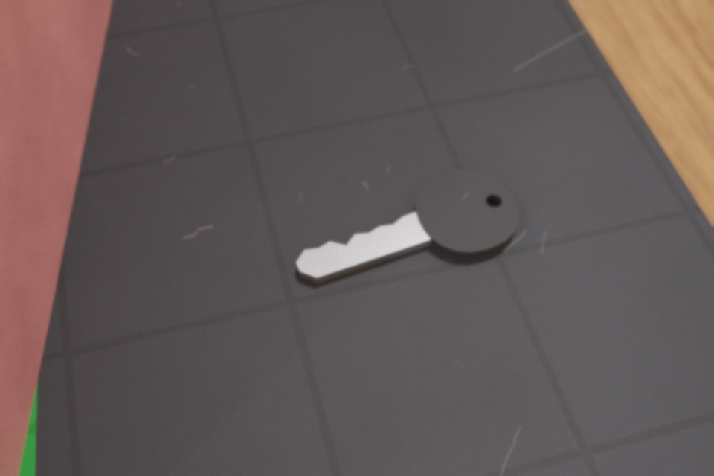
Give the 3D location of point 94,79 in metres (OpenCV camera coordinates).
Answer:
(-0.073, -0.044, 0.231)

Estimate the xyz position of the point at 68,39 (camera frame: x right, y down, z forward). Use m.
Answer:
(-0.072, -0.049, 0.208)

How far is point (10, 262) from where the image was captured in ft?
0.547

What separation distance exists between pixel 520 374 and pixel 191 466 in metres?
0.072

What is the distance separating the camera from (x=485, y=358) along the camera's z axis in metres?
0.184

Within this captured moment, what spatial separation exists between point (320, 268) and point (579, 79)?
97 millimetres

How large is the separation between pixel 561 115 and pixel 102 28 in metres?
0.132

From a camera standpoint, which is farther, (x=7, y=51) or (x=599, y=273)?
(x=599, y=273)

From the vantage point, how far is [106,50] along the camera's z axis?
0.240 m

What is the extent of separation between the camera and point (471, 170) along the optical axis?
0.211 metres

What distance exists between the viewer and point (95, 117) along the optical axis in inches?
8.86

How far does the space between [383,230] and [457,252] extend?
1.9 cm

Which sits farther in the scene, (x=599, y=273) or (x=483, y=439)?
(x=599, y=273)

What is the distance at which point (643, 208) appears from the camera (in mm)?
209

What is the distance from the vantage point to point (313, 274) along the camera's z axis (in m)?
0.193

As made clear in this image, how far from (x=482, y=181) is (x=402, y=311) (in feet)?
0.135

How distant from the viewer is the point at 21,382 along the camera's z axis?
0.561 ft

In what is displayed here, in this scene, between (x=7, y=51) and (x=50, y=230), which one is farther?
(x=50, y=230)

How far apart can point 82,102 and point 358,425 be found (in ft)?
0.370

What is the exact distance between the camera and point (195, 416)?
176mm

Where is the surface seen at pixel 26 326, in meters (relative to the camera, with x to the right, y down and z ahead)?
(-0.069, 0.018, 0.175)
